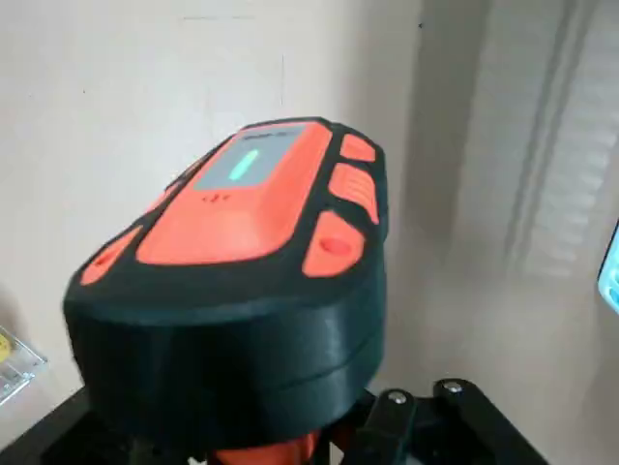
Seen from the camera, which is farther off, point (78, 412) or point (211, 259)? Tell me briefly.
point (78, 412)
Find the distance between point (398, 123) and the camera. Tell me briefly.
Around 33.4 cm.
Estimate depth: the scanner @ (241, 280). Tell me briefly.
Maybe 6.0 cm.
